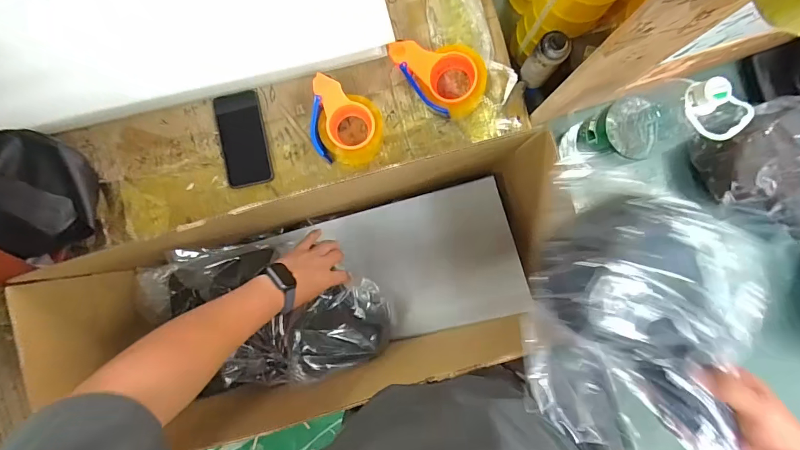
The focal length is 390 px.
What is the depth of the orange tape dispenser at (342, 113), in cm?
67.1
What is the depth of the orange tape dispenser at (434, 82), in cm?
66.0
